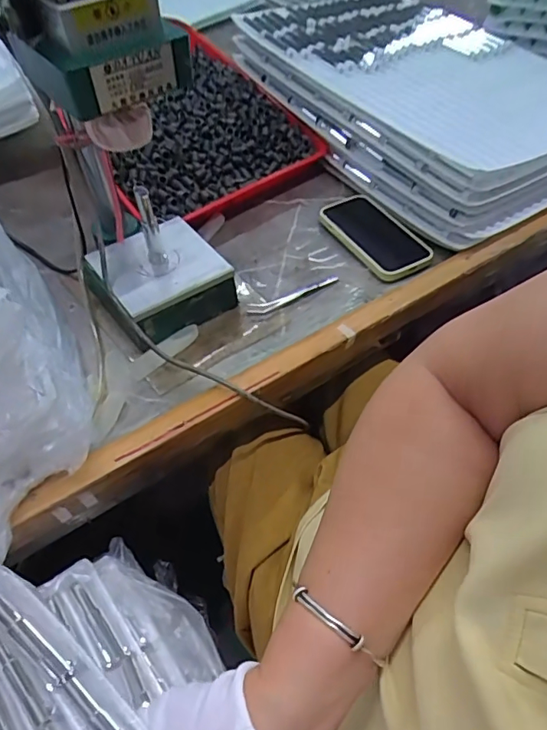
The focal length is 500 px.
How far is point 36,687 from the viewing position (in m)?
0.296

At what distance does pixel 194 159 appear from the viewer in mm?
697

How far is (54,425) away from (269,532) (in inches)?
8.34

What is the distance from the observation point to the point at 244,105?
0.757 meters

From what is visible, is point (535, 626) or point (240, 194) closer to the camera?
point (535, 626)

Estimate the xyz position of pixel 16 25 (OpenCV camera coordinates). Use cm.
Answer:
(-17.6, -22.9, 37.6)

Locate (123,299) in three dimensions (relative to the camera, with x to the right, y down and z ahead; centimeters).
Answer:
(-15.4, -6.4, 52.6)

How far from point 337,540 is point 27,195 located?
0.669m

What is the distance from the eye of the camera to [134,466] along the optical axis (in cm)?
43.7

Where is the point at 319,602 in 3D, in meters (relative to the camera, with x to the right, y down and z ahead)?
(0.024, 0.125, 0.251)

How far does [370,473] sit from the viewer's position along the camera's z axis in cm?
26.4

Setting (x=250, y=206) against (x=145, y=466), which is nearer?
(x=145, y=466)

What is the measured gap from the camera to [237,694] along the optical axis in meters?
0.235

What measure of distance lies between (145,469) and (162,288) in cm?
19.1

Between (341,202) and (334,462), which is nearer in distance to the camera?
(334,462)

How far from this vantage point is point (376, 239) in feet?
2.144

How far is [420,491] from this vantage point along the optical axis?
0.259m

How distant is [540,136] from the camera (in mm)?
765

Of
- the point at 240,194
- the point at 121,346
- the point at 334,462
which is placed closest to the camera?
the point at 334,462

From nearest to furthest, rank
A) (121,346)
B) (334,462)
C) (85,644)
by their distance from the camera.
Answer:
(85,644)
(334,462)
(121,346)

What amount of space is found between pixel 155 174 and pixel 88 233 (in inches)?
5.21

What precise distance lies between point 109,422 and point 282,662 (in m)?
0.307

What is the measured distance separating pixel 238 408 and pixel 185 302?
0.134m
